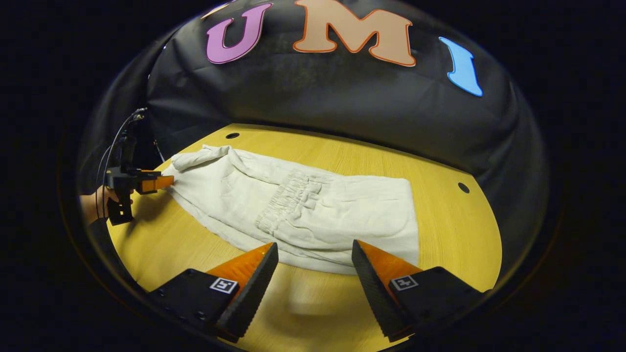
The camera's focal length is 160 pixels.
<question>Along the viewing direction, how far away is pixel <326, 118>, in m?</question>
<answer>0.498 meters</answer>
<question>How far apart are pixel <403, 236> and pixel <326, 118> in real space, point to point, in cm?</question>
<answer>46.3 centimeters</answer>
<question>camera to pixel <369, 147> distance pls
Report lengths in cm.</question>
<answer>49.9 centimeters</answer>
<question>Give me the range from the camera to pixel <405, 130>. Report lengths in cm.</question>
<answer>43.4 centimeters</answer>
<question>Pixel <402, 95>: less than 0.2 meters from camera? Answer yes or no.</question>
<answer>no</answer>
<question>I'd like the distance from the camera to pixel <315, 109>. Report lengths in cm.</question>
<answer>48.2 centimeters</answer>
